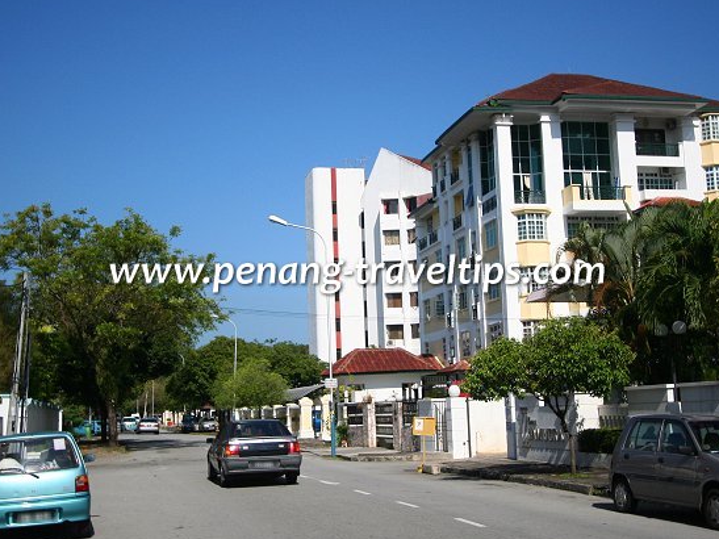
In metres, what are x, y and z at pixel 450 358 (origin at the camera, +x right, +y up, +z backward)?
(5.80, -5.67, -60.01)

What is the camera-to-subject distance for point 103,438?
2136 inches

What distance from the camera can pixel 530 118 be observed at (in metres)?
52.5

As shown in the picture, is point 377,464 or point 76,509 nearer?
point 76,509

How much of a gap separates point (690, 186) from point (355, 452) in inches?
1029

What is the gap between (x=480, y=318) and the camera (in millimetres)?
54091

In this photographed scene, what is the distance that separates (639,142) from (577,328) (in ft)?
112

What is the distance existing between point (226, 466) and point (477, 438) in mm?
13439

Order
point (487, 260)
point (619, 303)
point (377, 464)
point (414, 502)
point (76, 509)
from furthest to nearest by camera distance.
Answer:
point (487, 260), point (377, 464), point (619, 303), point (414, 502), point (76, 509)

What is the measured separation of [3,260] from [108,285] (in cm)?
553

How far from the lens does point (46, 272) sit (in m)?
44.8

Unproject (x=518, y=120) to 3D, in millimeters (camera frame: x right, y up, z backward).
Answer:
(8883, 8330, -52541)

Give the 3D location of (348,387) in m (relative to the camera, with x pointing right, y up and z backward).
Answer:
(-0.60, -6.67, -53.21)

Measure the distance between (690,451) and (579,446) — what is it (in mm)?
10866

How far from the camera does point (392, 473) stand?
2853 centimetres

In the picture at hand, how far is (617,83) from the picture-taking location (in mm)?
54162

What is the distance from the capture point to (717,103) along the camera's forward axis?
5454 cm

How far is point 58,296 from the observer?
149 feet

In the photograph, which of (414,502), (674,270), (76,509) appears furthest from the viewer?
(674,270)

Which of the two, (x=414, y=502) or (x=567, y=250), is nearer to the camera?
(x=414, y=502)

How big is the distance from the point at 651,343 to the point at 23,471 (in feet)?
56.3

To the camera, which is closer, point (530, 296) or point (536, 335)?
point (536, 335)

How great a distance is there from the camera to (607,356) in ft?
73.8
